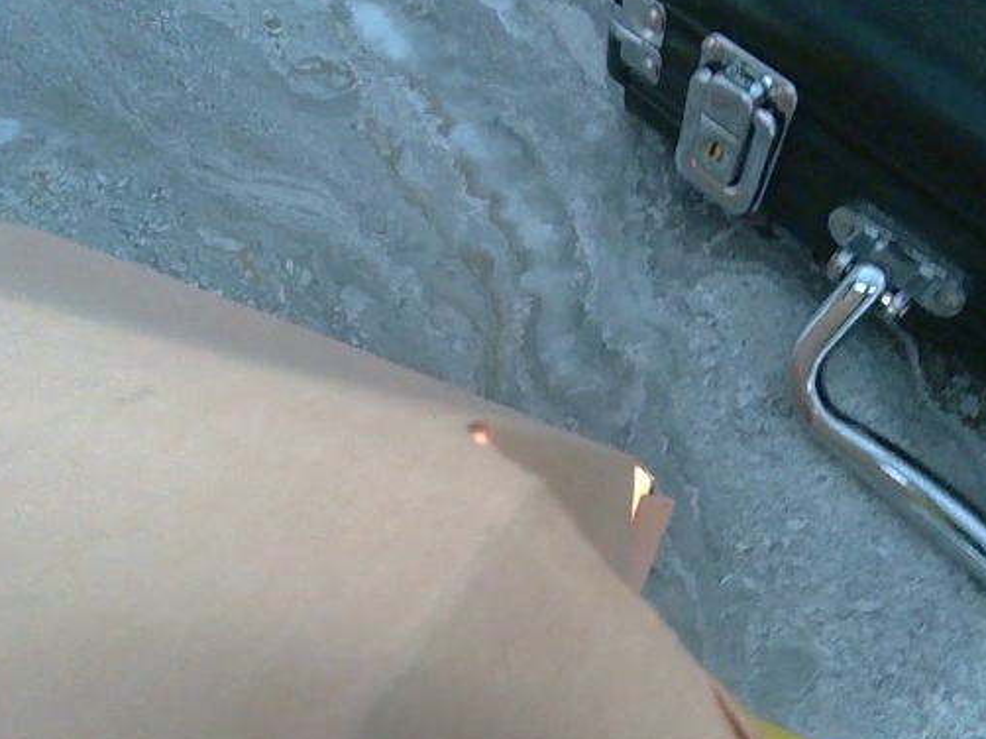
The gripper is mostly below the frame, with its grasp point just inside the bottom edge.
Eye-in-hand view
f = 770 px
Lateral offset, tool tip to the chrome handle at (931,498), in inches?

right by 3.0

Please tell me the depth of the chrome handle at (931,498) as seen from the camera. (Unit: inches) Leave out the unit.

6.6

